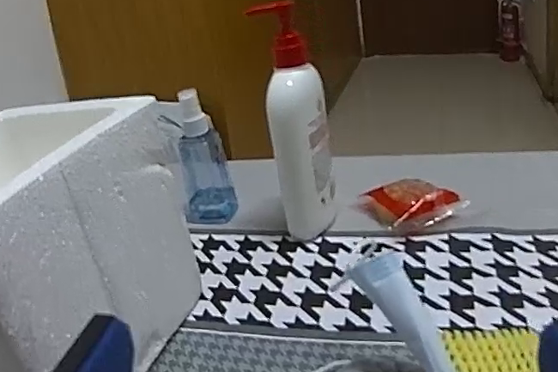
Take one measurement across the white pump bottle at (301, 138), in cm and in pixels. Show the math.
True size ≈ 19.8 cm
Opposite edges: (277, 1), (318, 235)
Apparent size = √((318 - 277)² + (235 - 1)²) = 238 px
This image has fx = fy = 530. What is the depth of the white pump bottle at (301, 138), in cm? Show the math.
Distance from the camera = focal length × true size / apparent size = 530 × 19.8 / 238 = 44.1 cm
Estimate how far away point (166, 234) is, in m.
0.349
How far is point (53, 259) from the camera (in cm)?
24.2
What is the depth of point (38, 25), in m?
1.476
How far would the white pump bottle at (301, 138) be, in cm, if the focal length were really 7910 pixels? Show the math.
Distance from the camera = focal length × true size / apparent size = 7910 × 19.8 / 238 = 658.1 cm
